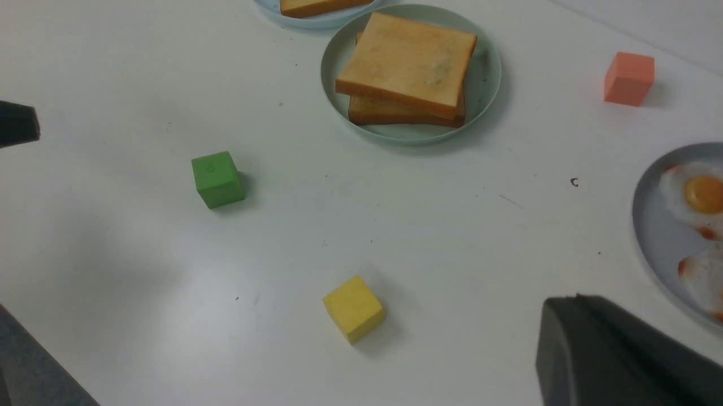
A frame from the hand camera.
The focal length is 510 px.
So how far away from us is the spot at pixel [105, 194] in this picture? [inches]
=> Looks like 19.5 in.
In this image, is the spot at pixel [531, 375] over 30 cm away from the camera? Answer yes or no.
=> Yes
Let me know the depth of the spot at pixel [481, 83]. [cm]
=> The spot at pixel [481, 83] sits about 53.9 cm away.
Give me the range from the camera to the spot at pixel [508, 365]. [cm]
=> Around 40.6 cm.
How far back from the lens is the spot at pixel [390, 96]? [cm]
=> Roughly 48.1 cm from the viewpoint.
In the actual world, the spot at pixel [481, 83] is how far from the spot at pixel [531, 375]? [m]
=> The distance is about 0.297 m.
